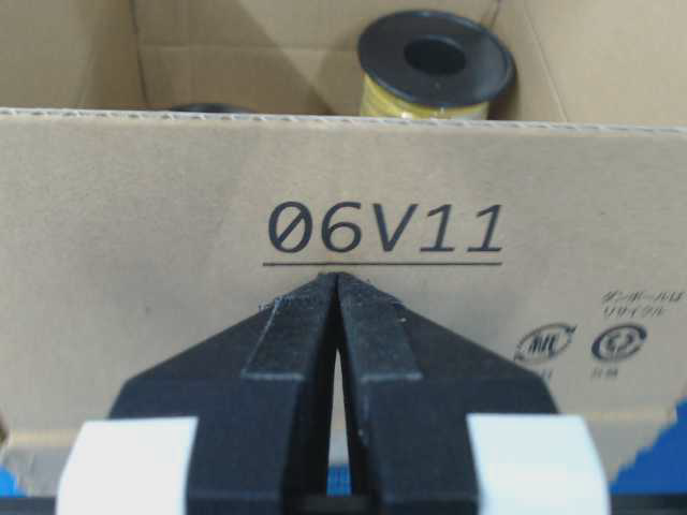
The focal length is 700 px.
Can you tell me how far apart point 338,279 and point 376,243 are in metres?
0.012

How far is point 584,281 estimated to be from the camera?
0.561 ft

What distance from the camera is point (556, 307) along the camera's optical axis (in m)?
0.176

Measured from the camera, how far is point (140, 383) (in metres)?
0.096

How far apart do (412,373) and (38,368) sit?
4.45 inches

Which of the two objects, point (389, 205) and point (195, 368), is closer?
point (195, 368)

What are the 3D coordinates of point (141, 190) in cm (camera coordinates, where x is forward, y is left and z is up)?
(14.1, 4.0, 1.6)

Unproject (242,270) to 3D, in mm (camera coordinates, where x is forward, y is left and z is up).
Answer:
(158, 22, -1)

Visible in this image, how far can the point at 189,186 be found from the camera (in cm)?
14.1

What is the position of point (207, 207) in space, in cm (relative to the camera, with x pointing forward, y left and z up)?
(14.5, 2.7, 1.3)

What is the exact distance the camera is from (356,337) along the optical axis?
0.385ft

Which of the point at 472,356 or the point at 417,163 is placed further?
the point at 417,163

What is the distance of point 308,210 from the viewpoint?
0.148m

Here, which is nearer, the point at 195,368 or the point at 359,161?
the point at 195,368

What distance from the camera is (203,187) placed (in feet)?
0.464

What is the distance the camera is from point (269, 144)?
136mm

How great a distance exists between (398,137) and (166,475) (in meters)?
0.083

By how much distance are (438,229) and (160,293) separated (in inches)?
2.55

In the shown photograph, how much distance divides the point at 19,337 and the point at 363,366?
0.332ft

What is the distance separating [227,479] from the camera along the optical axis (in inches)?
3.06

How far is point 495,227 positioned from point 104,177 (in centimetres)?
8.4
